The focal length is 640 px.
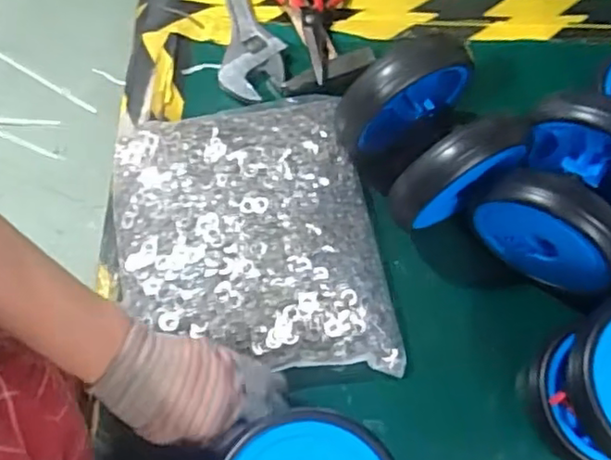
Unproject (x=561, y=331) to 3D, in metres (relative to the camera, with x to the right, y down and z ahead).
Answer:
(0.232, 0.092, 0.583)

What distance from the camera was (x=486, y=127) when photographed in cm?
49.7

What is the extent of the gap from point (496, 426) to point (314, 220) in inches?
9.63

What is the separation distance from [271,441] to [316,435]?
1.19 inches

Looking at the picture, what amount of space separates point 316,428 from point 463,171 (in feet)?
0.733

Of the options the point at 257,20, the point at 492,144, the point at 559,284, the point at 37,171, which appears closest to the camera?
the point at 492,144

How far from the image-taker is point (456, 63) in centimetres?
52.8

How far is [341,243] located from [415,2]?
30.6 cm

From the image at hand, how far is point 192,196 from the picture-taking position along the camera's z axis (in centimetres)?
56.0

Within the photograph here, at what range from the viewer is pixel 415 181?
0.527m

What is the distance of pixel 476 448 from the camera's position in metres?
0.562

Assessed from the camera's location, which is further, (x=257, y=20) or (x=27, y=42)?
(x=27, y=42)

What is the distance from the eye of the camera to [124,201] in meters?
0.575

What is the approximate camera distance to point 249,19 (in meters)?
0.670

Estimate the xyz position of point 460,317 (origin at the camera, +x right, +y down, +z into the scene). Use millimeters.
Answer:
(143, 81, 593)

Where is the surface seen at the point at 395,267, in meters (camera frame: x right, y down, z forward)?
(0.084, 0.035, 0.595)

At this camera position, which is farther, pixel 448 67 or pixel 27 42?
pixel 27 42

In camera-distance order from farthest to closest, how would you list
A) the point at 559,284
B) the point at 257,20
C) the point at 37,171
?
the point at 37,171 → the point at 257,20 → the point at 559,284

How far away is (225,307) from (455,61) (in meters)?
0.273

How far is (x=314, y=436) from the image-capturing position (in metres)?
0.433

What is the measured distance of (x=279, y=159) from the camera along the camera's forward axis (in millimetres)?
572

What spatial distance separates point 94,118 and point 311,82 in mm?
914

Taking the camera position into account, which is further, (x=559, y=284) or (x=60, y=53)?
(x=60, y=53)
